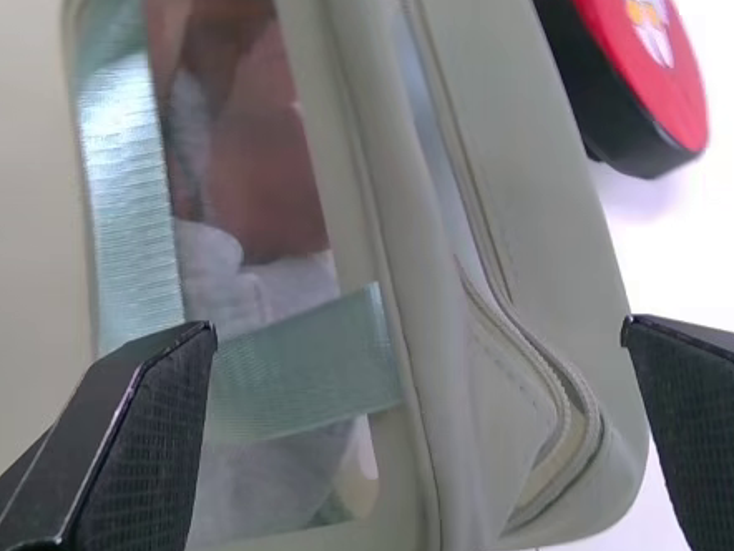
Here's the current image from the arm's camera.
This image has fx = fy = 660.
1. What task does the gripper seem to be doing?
Handling a zippered bag
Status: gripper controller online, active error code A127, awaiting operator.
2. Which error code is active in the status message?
Error code A127
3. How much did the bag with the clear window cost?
Can't tell from the photo
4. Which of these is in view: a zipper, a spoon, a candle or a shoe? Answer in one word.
Zipper
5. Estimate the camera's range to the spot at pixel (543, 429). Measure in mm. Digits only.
129
